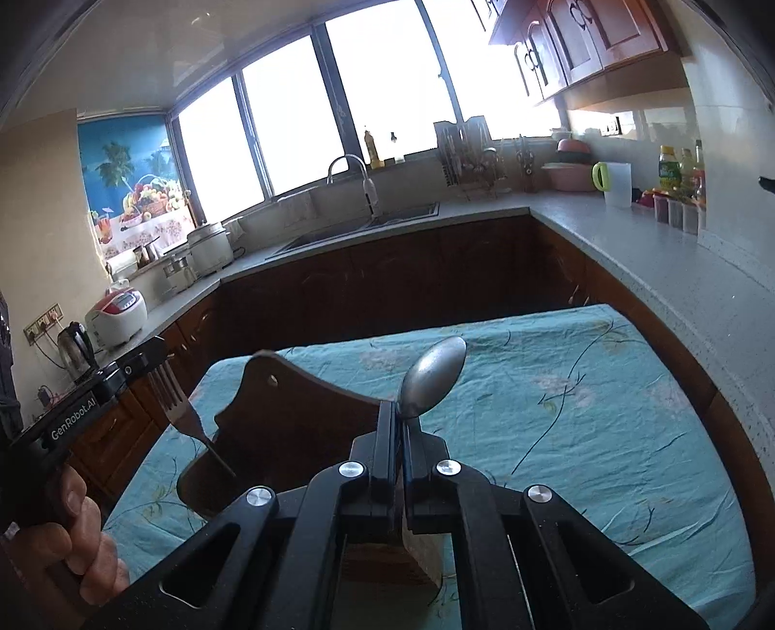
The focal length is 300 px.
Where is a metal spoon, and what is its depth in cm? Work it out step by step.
Pixel: (434, 378)
Edges: (415, 363), (448, 392)
Size in pixels = sqrt((448 - 415)**2 + (392 - 363)**2) = 44 px
True size ~ 1.7 cm
Depth = focal length * true size / size in pixels = 300 * 1.7 / 44 = 11.6 cm
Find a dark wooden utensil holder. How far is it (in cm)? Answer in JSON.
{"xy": [291, 427], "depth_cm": 15.4}
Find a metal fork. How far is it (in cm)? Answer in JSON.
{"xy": [177, 405], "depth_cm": 15.9}
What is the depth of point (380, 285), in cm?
118.2
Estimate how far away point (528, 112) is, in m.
1.226
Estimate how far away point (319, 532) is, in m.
0.054
